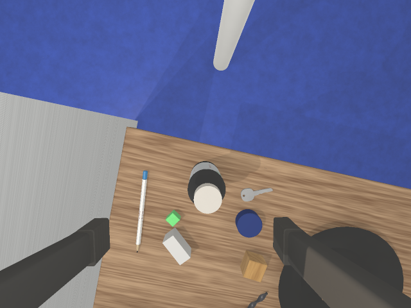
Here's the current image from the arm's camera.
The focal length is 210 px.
Nearer to camera: the key seen at [252, 194], or the bottle seen at [206, 191]?

The bottle.

Which sits closer to the camera, the point at [5, 17] or the pencil seen at [141, 208], in this frame?

The pencil seen at [141, 208].

Distance from the key seen at [252, 194] to the cube seen at [173, 218]? No need to be exact.

14 cm.

From where the camera is, is the plate seen at [352, 248] the more distant one compared to the point at [156, 93]?

Nope.

How far is it from the plate seen at [352, 248] over to the bottle seen at [206, 191]? No need to be exact.

32 cm.

how far away is the point at [163, 1] from the pencil seen at [141, 208]
No need to be exact.

125 cm.

Which sits further from the lens, the point at [371, 85] or the cylinder seen at [249, 223]?

The point at [371, 85].

Tell me the distance between the camera and the point at [130, 198]. No need to be exact.

35 cm.

